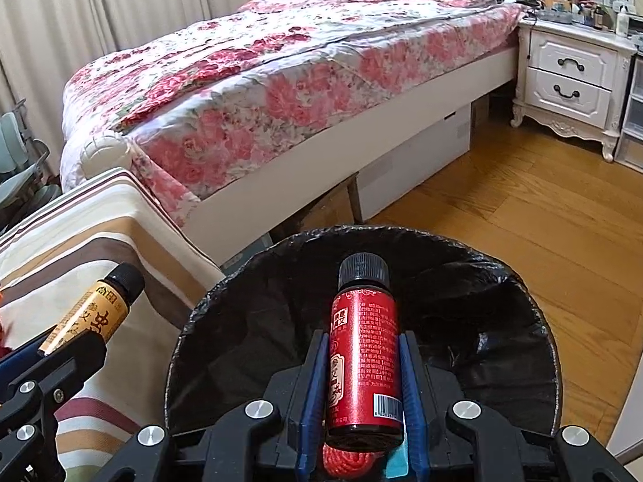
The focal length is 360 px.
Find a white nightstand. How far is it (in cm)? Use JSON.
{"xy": [574, 69], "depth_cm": 117.0}
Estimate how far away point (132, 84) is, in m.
0.667
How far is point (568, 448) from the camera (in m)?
0.060
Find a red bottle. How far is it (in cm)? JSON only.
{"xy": [365, 405], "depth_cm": 9.2}
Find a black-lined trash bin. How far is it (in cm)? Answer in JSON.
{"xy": [472, 313], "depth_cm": 27.8}
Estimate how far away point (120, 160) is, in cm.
45.3
